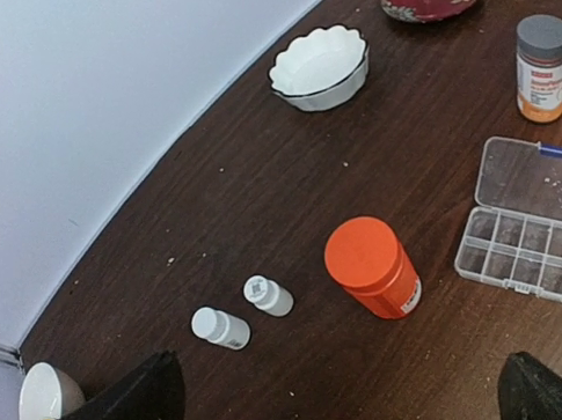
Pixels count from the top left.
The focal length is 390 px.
Which direction word would guide someone correctly about where the orange bottle at pixel <367, 262> is relative to the white-labelled bottle at pixel <218, 328>, left or right?
A: right
B: left

A

Which way should the orange bottle at pixel <367, 262> be pushed to move it toward the middle of the photo, left or right?
A: left
B: right

A

To measure how far the white-labelled bottle at pixel <218, 328> is from the gripper, holding the tape's zero end at the white-labelled bottle at pixel <218, 328>, which way would the tape run as seen from the camera, right or left?
A: right
B: left

A

